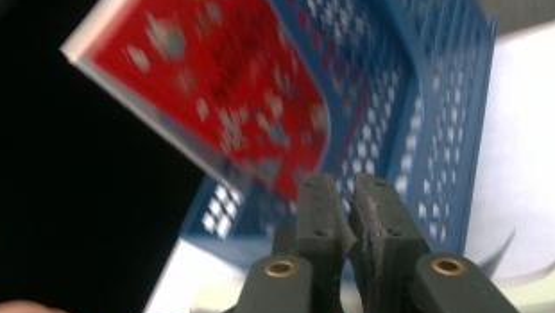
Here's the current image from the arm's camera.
Query: Depth to the spot at pixel (530, 179), please.
A) 27.1 cm B) 18.1 cm C) 12.1 cm
Result: A
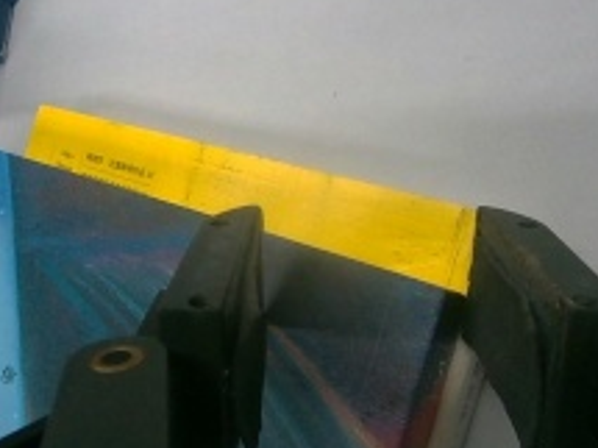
Query: Depth to the spot at pixel (95, 390), please.
A) 25.3 cm B) 6.2 cm C) 15.8 cm D) 9.9 cm
Result: B
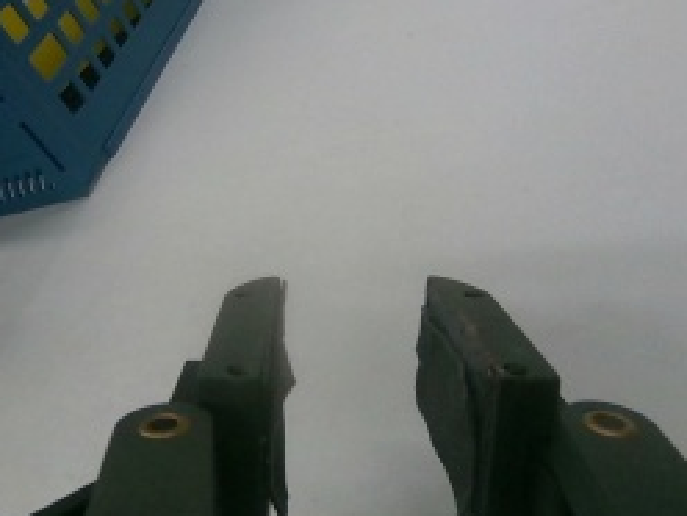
Query: Depth to the spot at pixel (577, 287), please.
A) 21.7 cm B) 32.4 cm C) 14.5 cm
Result: C
